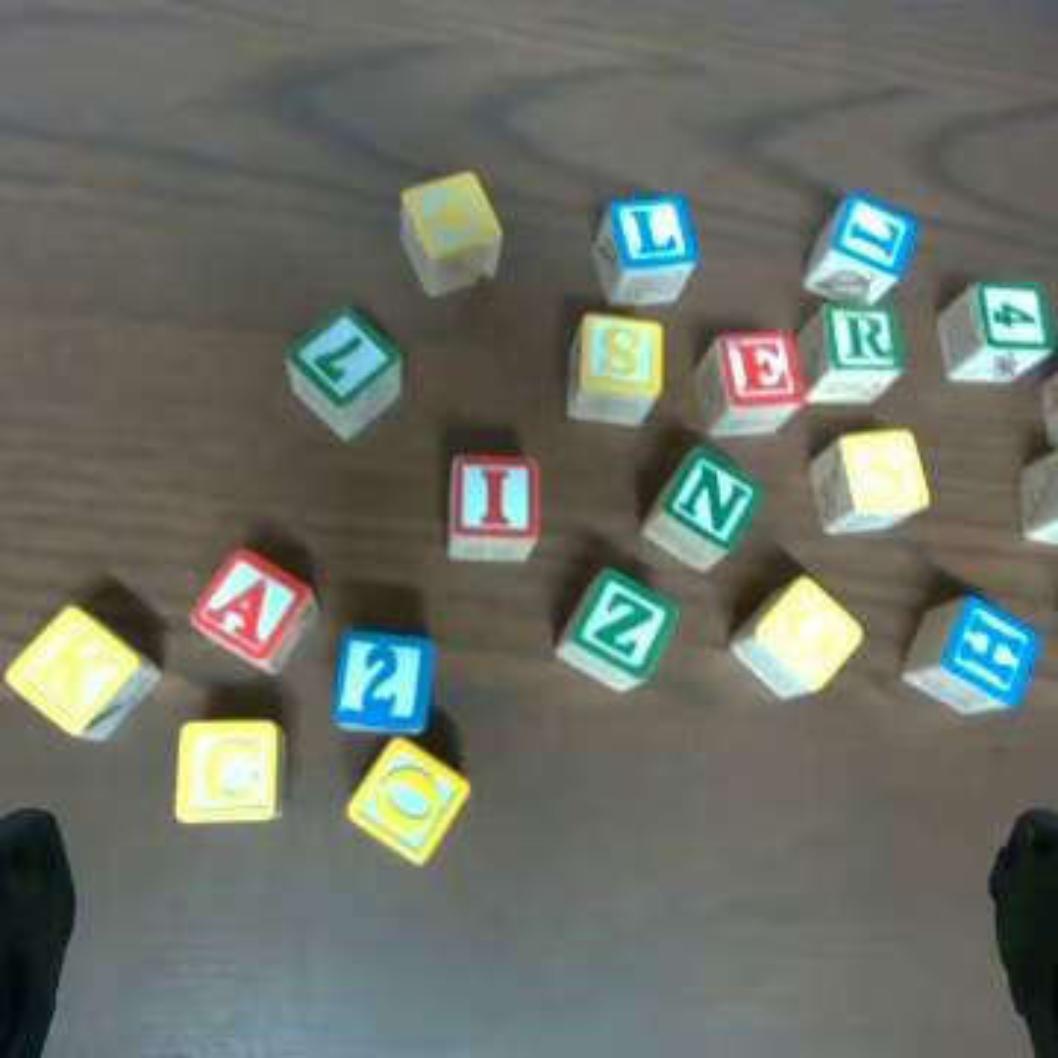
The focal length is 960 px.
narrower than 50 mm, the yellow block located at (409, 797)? Yes.
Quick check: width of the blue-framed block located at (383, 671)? Looks like 31 mm.
